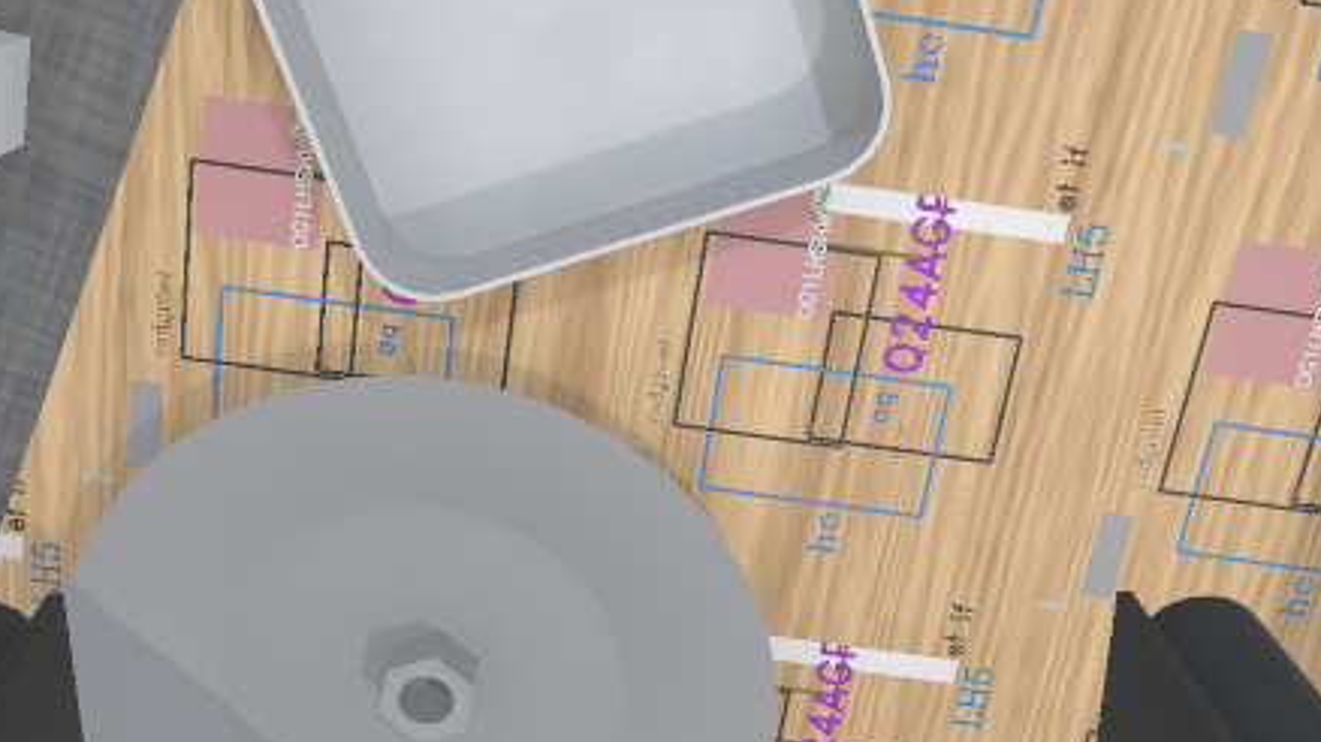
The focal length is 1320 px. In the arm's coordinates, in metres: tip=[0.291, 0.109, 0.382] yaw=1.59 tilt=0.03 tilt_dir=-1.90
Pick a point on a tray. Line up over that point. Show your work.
Tray: pixel (574, 19)
Going straight down, the gripper lands at: (626, 49)
Error right in the picture ≈ -0.017 m
Error up in the picture ≈ 0.009 m
Picture right, in the arm's axes = (cos(yaw), sin(yaw)) = (cos(1.59), sin(1.59)) = (-0.019, 1.000)
Picture up, in the arm's axes = (-sin(yaw), cos(yaw)) = (-1.000, -0.019)
Move = error right * picture right + error up * picture up = -0.017 * (-0.019, 1.000) + 0.009 * (-1.000, -0.019) = (-0.009, -0.017) m
New position = tip + move = (0.291, 0.109) + (-0.009, -0.017) = (0.282, 0.092) m
Length of the move = sqrt((-0.009)^2 + (-0.017)^2) = 0.019 m
Lined up already (within 0.02 m)? 0.019 < 0.02, so yes
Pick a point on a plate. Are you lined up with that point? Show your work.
Plate: pixel (300, 628)
Going straight down, the gripper lands at: (626, 49)
Error right in the picture ≈ -0.120 m
Error up in the picture ≈ -0.216 m
Picture right, in the arm's axes = (cos(yaw), sin(yaw)) = (cos(1.59), sin(1.59)) = (-0.019, 1.000)
Picture up, in the arm's axes = (-sin(yaw), cos(yaw)) = (-1.000, -0.019)
Move = error right * picture right + error up * picture up = -0.120 * (-0.019, 1.000) + (-0.216) * (-1.000, -0.019) = (0.218, -0.116) m
New position = tip + move = (0.291, 0.109) + (0.218, -0.116) = (0.509, -0.007) m
Length of the move = sqrt(0.218^2 + (-0.116)^2) = 0.247 m
Lined up (within 0.02 m)? 0.247 >= 0.02, so no
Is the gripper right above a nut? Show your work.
Nut: pixel (429, 707)
Going straight down, the gripper lands at: (626, 49)
Error right in the picture ≈ -0.072 m
Error up in the picture ≈ -0.244 m
Picture right, in the arm's axes = (cos(yaw), sin(yaw)) = (cos(1.59), sin(1.59)) = (-0.019, 1.000)
Picture up, in the arm's axes = (-sin(yaw), cos(yaw)) = (-1.000, -0.019)
Move = error right * picture right + error up * picture up = -0.072 * (-0.019, 1.000) + (-0.244) * (-1.000, -0.019) = (0.245, -0.067) m
New position = tip + move = (0.291, 0.109) + (0.245, -0.067) = (0.536, 0.042) m
Length of the move = sqrt(0.245^2 + (-0.067)^2) = 0.254 m
Lined up (within 0.02 m)? 0.254 >= 0.02, so no
